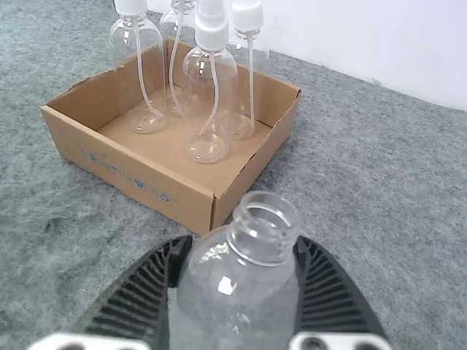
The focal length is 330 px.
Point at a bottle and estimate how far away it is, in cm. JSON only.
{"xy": [135, 36], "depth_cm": 25.5}
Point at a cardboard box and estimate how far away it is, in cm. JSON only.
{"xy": [148, 167], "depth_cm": 21.9}
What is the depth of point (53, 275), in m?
0.217
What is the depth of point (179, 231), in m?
0.249
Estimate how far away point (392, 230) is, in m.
0.274
